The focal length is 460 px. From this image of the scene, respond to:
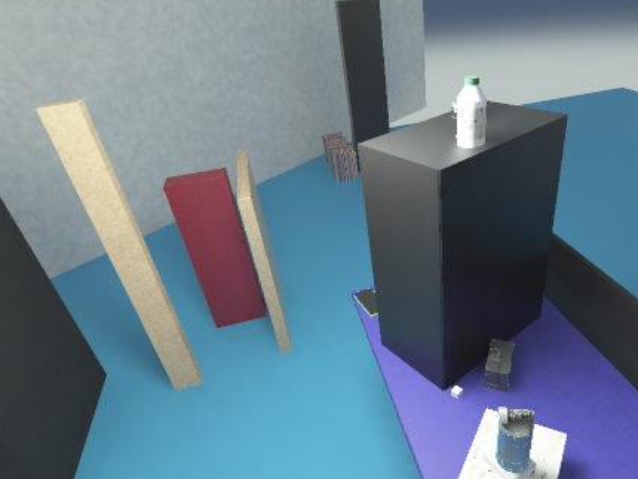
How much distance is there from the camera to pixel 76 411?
2.213m

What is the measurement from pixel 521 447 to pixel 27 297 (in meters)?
2.050

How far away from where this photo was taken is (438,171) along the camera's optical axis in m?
0.888

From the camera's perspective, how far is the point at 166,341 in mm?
2259

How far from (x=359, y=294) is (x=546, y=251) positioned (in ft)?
2.144

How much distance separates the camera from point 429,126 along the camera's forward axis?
113.0cm

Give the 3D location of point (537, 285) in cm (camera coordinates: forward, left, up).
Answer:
(128.6, -65.3, -13.5)

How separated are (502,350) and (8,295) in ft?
6.154

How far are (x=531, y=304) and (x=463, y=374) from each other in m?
0.315

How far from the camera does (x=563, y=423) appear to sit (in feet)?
3.380

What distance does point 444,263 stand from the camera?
3.260 feet

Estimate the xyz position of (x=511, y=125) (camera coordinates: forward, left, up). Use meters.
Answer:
(1.057, -0.457, 0.271)

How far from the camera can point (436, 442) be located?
1.057 meters

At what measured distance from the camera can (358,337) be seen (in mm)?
2506

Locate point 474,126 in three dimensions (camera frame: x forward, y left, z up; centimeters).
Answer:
(94.4, -32.7, 23.6)

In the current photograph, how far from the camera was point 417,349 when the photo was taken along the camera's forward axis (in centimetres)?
121.8
